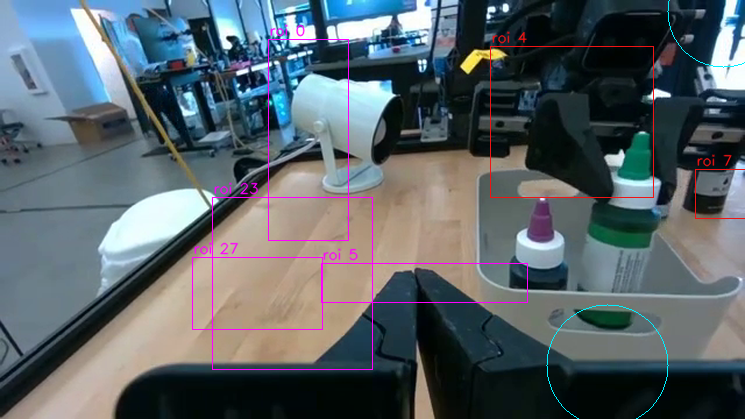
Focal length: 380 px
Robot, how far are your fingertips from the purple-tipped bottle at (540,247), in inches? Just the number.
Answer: 6.1
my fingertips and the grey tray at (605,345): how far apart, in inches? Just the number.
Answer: 7.7
